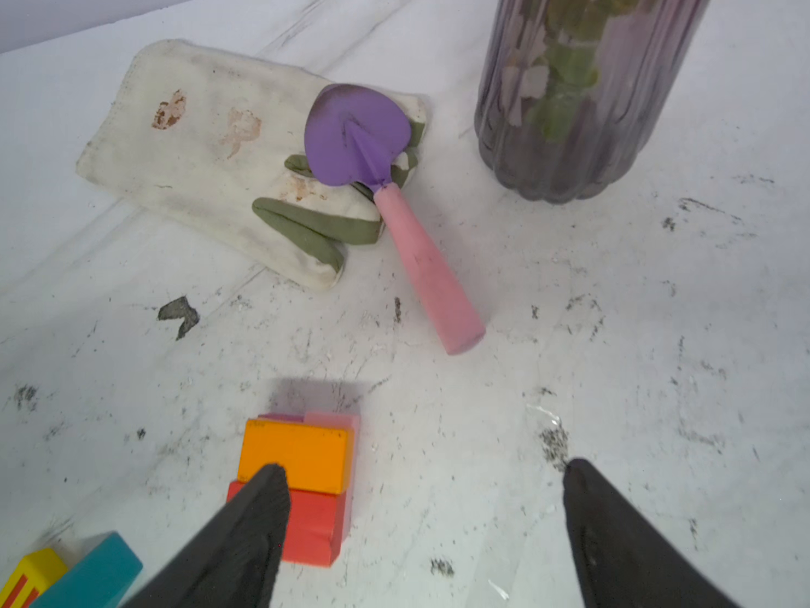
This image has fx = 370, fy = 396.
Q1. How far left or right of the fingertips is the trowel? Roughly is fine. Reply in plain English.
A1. Roughly 8 mm right for the trowel.

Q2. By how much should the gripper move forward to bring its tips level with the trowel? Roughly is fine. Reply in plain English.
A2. About 122 mm.

